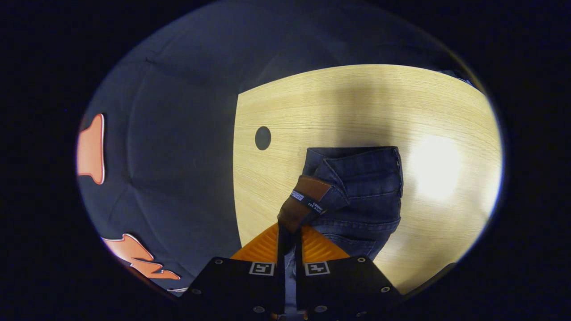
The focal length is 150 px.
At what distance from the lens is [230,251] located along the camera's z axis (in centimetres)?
49.5

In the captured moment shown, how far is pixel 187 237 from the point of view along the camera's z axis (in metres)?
0.357

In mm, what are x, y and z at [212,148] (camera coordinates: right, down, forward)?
(-222, -42, 397)

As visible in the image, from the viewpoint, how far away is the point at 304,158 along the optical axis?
26.0 cm

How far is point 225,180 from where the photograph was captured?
44.1cm

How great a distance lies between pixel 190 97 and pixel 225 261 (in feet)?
1.423

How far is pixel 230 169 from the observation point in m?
0.447

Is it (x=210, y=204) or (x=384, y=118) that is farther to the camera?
(x=210, y=204)

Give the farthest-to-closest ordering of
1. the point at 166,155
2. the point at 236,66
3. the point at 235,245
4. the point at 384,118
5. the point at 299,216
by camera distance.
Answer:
the point at 235,245, the point at 236,66, the point at 166,155, the point at 384,118, the point at 299,216

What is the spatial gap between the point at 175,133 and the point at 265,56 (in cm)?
38.3

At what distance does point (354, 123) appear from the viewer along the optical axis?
19.7cm

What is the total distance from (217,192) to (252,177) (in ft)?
0.540

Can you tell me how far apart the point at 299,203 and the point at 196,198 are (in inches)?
15.88

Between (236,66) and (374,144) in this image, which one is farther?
(236,66)

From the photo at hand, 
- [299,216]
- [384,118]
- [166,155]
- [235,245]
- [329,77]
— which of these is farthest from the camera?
[235,245]

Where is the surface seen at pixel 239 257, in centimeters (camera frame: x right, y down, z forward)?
(-3.2, 7.7, 7.5)

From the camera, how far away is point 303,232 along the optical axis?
0.383 ft

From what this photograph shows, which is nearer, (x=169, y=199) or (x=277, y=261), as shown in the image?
(x=277, y=261)

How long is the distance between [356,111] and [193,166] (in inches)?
17.08

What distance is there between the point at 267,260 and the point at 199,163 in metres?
0.395

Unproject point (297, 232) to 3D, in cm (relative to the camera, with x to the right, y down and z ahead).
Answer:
(1.1, 7.8, 12.1)

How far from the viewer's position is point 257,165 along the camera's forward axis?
35.5 cm

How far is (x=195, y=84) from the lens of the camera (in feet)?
0.985
